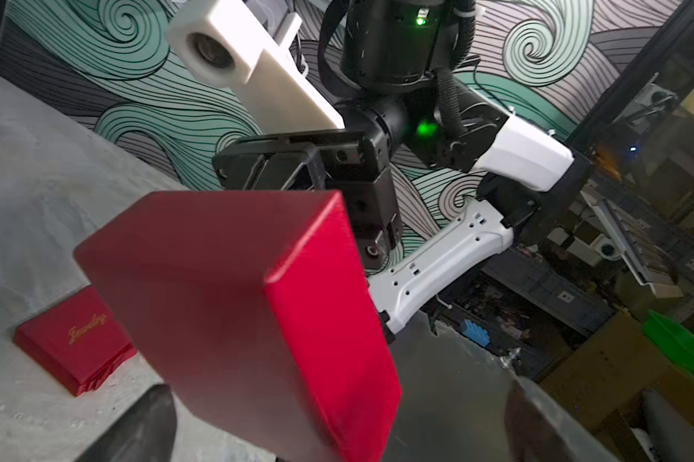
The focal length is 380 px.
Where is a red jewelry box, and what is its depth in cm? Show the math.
Position in the image: (75, 339)
Edges: (50, 309), (103, 382)
Size in the image = sqrt((103 - 50)**2 + (382 - 309)**2) = 90 px
Real size ~ 9.3 cm
Distance = focal length * real size / size in the image = 380 * 9.3 / 90 = 39.3 cm
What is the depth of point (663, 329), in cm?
179.3
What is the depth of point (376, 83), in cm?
25.0
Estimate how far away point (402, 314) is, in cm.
47.3
